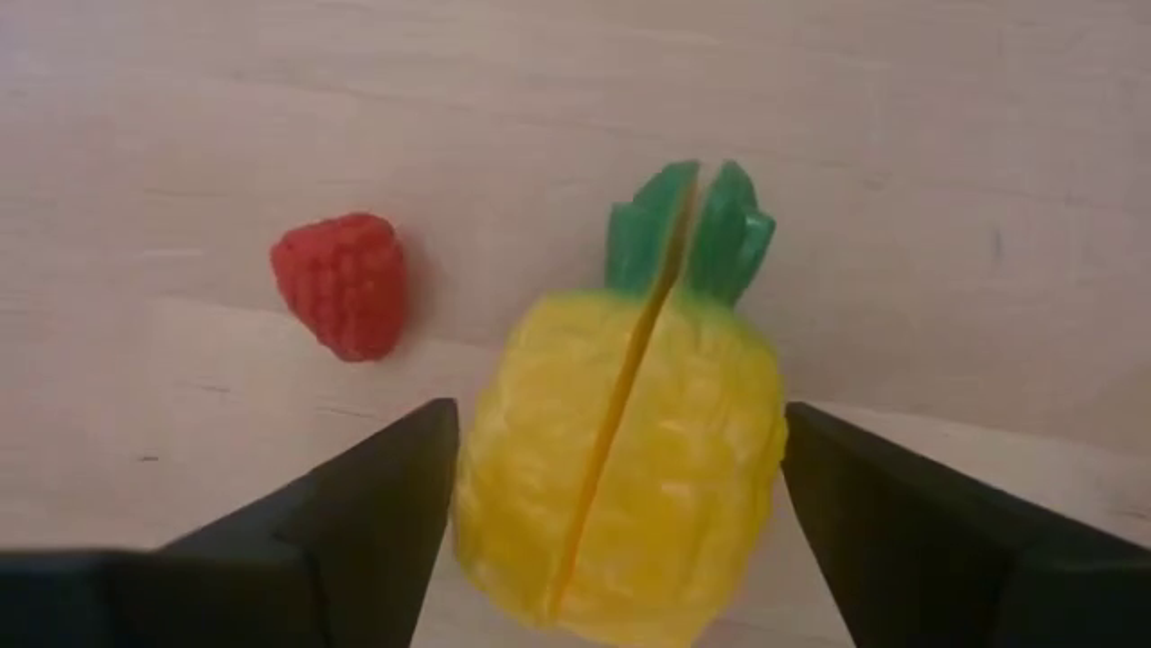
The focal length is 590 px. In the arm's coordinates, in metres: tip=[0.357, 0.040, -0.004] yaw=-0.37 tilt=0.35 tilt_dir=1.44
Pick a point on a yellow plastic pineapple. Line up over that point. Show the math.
Yellow plastic pineapple: at (621, 459)
Going straight down, the gripper lands at: (629, 420)
Gap right in the picture: about -0.001 m
Gap up in the picture: about 0.001 m
Picture right, in the arm's axes = (cos(yaw), sin(yaw)) = (cos(-0.37), sin(-0.37)) = (0.932, -0.362)
Picture up, in the arm's axes = (-sin(yaw), cos(yaw)) = (0.362, 0.932)
Move = gap right * picture right + gap up * picture up = -0.001 * (0.932, -0.362) + 0.001 * (0.362, 0.932) = (-0.001, 0.001) m
New position = tip + move = (0.357, 0.040) + (-0.001, 0.001) = (0.356, 0.041) m
Distance to move = sqrt((-0.001)^2 + 0.001^2) = 0.001 m
Lined up before the move (within 0.02 m)? 0.001 < 0.02, so yes
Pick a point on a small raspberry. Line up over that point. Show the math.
Small raspberry: at (342, 283)
Going straight down, the gripper lands at: (629, 420)
Gap right in the picture: about -0.052 m
Gap up in the picture: about 0.025 m
Picture right, in the arm's axes = (cos(yaw), sin(yaw)) = (cos(-0.37), sin(-0.37)) = (0.932, -0.362)
Picture up, in the arm's axes = (-sin(yaw), cos(yaw)) = (0.362, 0.932)
Move = gap right * picture right + gap up * picture up = -0.052 * (0.932, -0.362) + 0.025 * (0.362, 0.932) = (-0.039, 0.042) m
New position = tip + move = (0.357, 0.040) + (-0.039, 0.042) = (0.318, 0.082) m
Distance to move = sqrt((-0.039)^2 + 0.042^2) = 0.057 m
Lined up before the move (within 0.02 m)? 0.057 >= 0.02, so no
